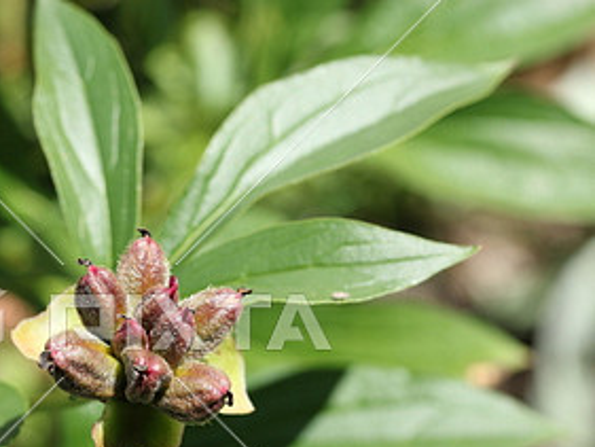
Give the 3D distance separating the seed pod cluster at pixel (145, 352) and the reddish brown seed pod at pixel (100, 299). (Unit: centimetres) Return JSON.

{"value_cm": 1.1}

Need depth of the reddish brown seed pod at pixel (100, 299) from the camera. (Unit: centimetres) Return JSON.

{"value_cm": 25.4}

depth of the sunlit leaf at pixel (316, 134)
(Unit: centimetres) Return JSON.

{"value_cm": 28.3}

